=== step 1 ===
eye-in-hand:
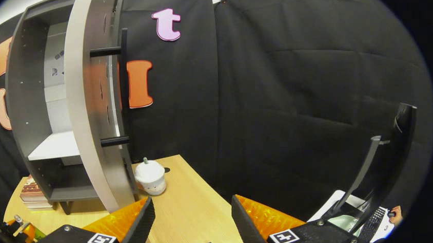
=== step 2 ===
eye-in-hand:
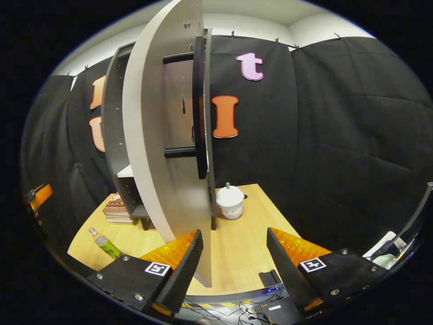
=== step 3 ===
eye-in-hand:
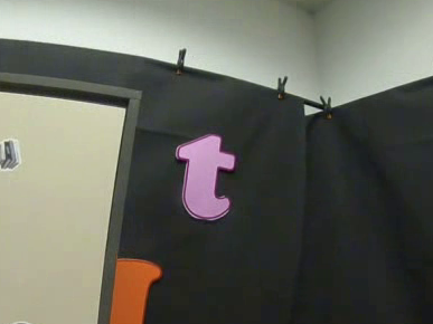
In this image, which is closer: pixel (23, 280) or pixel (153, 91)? Going with pixel (23, 280).
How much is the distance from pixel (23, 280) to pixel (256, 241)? Around 42.6 inches.
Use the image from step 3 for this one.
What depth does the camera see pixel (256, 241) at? 53.4 inches, roughly.
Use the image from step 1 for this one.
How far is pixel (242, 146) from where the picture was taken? I'd estimate 45.8 inches.
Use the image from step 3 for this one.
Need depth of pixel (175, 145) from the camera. 51.7 inches from the camera.
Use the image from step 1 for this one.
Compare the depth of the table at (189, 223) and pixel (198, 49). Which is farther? Pixel (198, 49) is the more distant one.
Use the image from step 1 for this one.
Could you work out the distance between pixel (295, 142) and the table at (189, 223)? My estimate is 27.6 inches.
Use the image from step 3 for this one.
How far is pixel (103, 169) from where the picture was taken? Somewhere near 17.1 inches.
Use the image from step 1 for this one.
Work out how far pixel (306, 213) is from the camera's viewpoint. 29.0 inches.
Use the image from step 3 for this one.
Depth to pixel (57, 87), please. Pixel (57, 87) sits about 17.4 inches away.
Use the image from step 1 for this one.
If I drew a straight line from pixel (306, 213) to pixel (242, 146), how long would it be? Best guess: 27.8 inches.
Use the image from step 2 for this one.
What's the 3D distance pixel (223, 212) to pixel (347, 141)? Roughly 34.4 inches.
